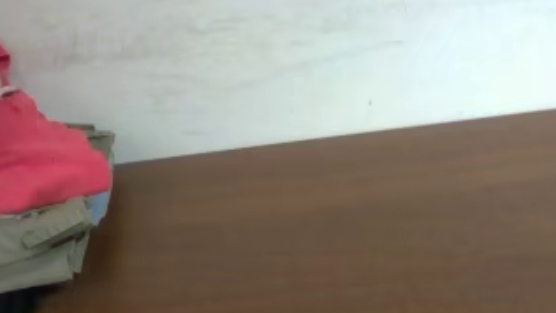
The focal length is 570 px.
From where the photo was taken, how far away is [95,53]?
1.900 ft

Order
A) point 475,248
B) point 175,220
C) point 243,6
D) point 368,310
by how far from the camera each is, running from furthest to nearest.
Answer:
point 243,6
point 175,220
point 475,248
point 368,310

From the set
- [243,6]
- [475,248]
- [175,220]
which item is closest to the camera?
[475,248]

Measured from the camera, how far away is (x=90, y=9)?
562mm

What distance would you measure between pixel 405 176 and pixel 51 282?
0.323 metres

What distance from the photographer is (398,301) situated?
0.376 m

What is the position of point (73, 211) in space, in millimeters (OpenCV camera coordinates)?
(-151, 41, 410)

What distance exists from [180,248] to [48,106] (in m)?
0.248

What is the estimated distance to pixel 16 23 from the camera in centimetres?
56.0

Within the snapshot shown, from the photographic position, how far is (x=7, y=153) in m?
0.432

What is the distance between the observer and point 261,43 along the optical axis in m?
0.592

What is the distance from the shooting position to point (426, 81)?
2.051ft

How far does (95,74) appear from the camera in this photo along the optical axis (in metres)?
0.587

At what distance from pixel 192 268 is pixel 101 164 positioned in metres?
0.114

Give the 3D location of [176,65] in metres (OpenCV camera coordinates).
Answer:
(-0.105, -0.092, 0.592)

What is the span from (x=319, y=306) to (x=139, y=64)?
332 mm

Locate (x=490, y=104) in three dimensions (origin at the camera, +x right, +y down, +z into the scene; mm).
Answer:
(227, -54, 642)

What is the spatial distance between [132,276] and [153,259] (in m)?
0.026

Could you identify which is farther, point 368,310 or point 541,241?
point 541,241

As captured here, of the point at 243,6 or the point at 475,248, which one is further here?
the point at 243,6

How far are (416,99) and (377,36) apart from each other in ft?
0.271

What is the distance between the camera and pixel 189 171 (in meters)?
0.593

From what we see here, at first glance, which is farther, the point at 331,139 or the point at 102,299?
the point at 331,139
